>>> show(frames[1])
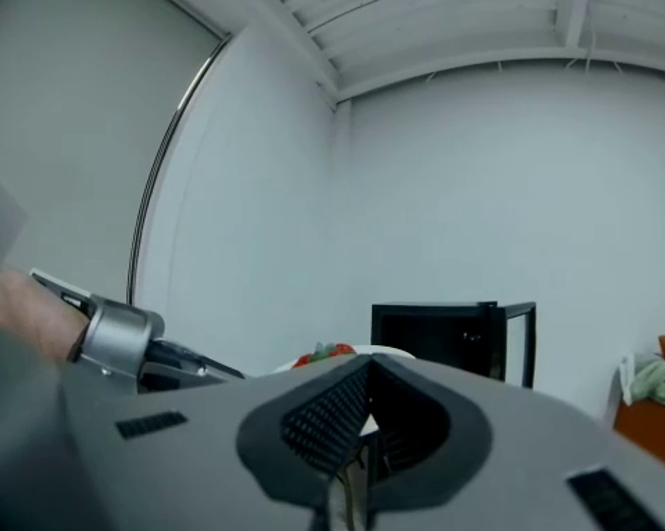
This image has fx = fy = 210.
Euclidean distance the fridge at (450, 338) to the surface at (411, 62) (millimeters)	1926
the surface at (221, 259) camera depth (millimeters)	911
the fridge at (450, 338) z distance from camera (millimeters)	579
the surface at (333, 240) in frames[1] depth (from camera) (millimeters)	1493
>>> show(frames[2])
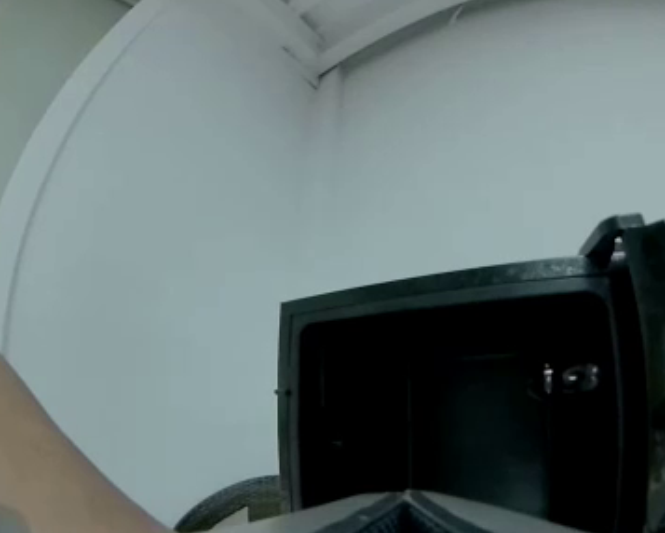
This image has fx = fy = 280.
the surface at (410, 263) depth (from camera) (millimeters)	940
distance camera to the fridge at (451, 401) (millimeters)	447
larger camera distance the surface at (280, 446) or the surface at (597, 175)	surface at (597, 175)
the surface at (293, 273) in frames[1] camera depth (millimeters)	1256
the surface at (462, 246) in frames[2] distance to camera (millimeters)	844
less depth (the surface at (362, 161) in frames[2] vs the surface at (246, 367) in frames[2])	surface at (246, 367) in frames[2]
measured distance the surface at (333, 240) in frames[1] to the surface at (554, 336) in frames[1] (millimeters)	1488
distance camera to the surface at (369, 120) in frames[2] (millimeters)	1376
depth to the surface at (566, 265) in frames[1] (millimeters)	691
